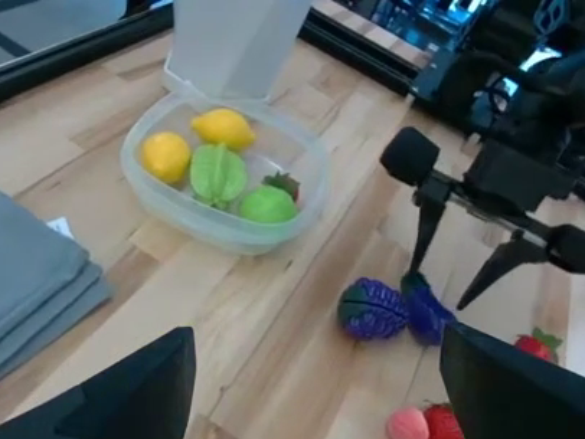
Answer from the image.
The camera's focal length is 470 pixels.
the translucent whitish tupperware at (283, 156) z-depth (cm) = 51.1
